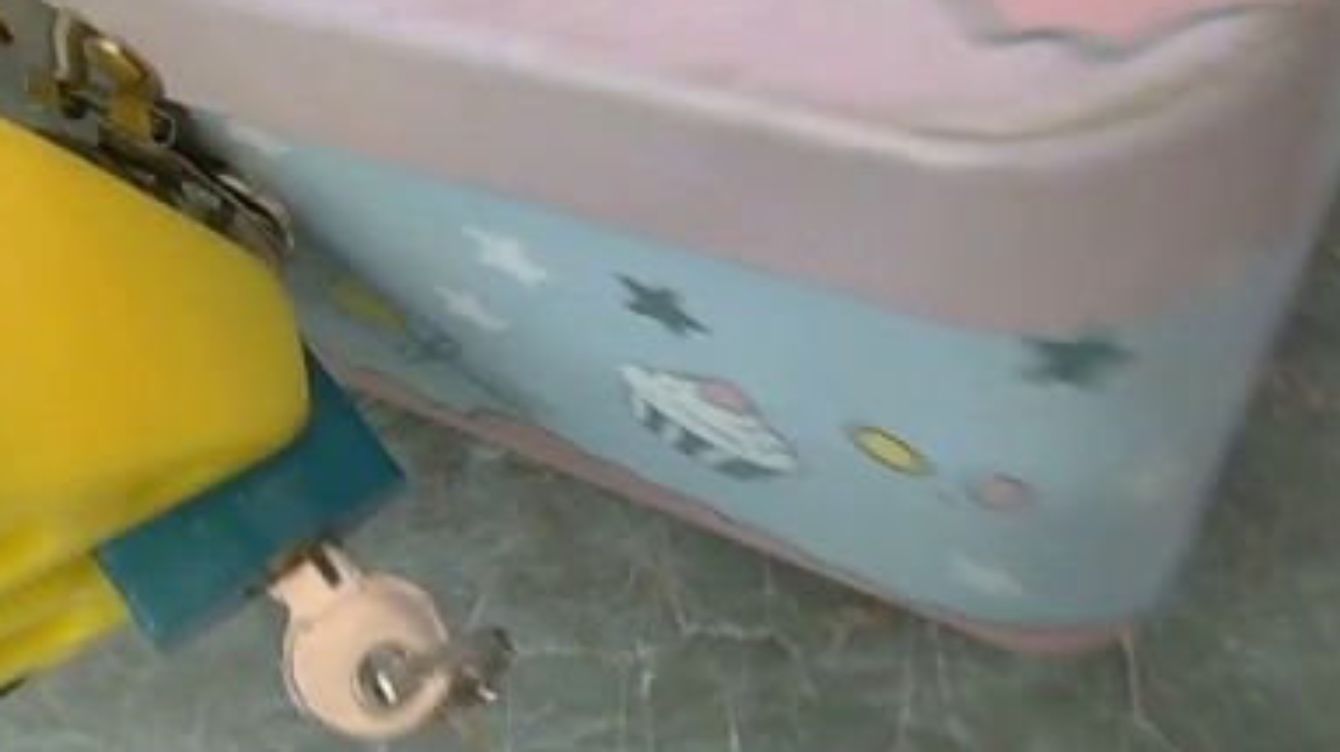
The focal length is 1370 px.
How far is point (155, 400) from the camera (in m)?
0.098
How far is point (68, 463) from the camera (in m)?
0.091
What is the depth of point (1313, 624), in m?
0.147
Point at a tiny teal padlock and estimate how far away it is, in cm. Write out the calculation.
Position in the image: (204, 554)
Opposite edges: (139, 620), (361, 417)
Size in pixels = √((361 − 139)² + (620 − 417)²) = 301 px
Actual size ≈ 2.4 cm
Distance = focal length × actual size ÷ size in pixels = 1370 × 2.4 ÷ 301 = 10.9 cm
